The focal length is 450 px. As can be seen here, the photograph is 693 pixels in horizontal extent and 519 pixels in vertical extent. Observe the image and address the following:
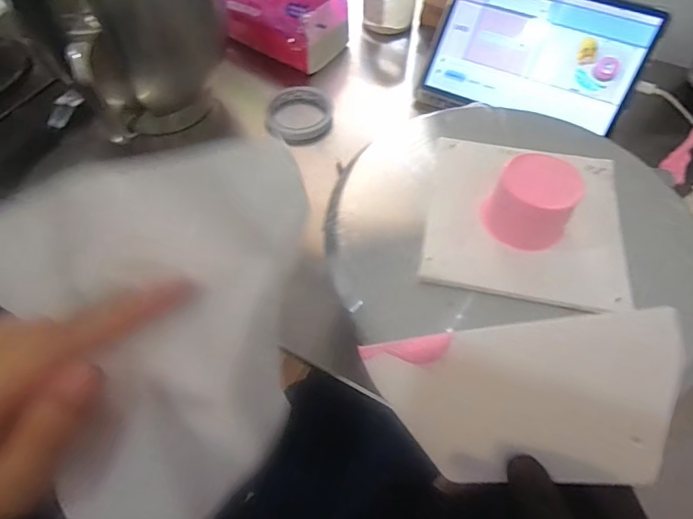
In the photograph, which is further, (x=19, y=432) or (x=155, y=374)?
(x=155, y=374)

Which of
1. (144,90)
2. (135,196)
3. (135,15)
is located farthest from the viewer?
(144,90)

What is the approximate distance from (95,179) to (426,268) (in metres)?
0.24

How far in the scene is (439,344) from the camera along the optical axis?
0.21 meters

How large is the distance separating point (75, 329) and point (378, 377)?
136mm

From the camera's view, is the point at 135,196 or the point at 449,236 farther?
the point at 449,236

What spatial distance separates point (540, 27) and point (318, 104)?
11.90 inches

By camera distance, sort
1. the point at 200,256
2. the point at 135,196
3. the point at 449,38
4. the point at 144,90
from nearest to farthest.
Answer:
the point at 135,196 < the point at 200,256 < the point at 144,90 < the point at 449,38

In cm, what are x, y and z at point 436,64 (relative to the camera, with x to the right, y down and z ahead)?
(12.1, -26.6, 61.3)

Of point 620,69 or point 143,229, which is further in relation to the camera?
point 620,69

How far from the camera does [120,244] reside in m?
0.17

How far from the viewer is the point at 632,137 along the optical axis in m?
0.70

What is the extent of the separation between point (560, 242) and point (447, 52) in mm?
377

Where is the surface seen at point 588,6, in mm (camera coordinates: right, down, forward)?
(295, -310, 551)

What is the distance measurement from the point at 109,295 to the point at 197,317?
4.3 cm

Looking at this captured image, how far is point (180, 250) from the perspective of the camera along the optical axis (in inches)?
7.40

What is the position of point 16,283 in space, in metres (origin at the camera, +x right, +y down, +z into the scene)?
(-0.108, 0.008, 0.145)

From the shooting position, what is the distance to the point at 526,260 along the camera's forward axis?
1.092 ft

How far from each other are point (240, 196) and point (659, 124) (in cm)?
71.7

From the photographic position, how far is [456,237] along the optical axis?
0.35 metres

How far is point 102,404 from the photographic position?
199 mm

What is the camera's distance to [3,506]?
173 mm

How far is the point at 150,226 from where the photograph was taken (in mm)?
173
